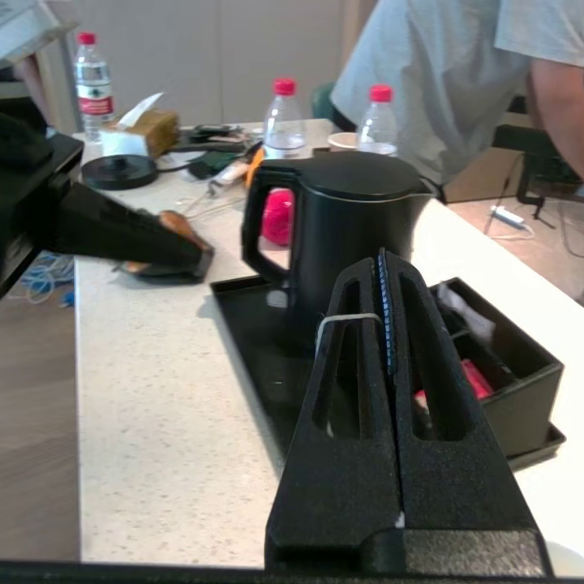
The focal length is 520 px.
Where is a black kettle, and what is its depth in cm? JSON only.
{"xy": [360, 191], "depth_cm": 48.4}
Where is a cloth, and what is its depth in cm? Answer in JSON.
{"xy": [450, 51], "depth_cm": 108.5}
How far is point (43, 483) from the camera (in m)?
1.342
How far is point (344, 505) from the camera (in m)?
0.069
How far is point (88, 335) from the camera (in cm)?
58.7
